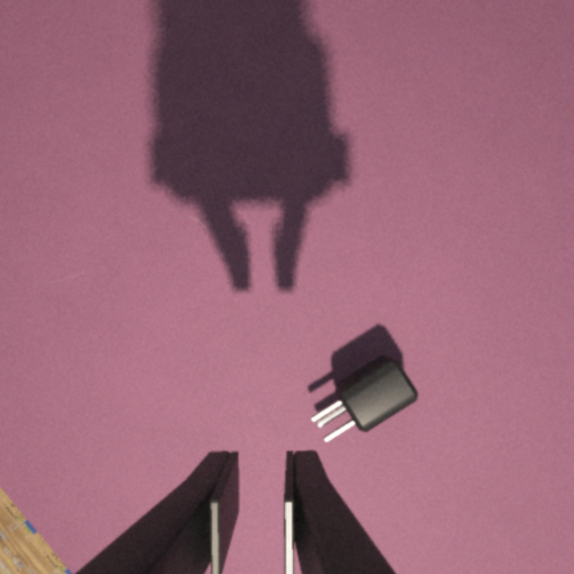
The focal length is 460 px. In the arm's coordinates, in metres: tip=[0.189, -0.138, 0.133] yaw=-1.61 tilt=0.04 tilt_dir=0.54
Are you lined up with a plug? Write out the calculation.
Plug: pixel (370, 395)
Spot straight below the gripper: (283, 403)
Error right in the picture ≈ 0.046 m
Error up in the picture ≈ 0.010 m
Picture right, in the arm's axes = (cos(yaw), sin(yaw)) = (cos(-1.61), sin(-1.61)) = (-0.039, -0.999)
Picture up, in the arm's axes = (-sin(yaw), cos(yaw)) = (0.999, -0.039)
Move = error right * picture right + error up * picture up = 0.046 * (-0.039, -0.999) + 0.010 * (0.999, -0.039) = (0.008, -0.046) m
Goal = tip + move = (0.189, -0.138) + (0.008, -0.046) = (0.197, -0.184) m
Distance to move = sqrt(0.008^2 + (-0.046)^2) = 0.047 m
Lined up (within 0.02 m)? 0.047 >= 0.02, so no
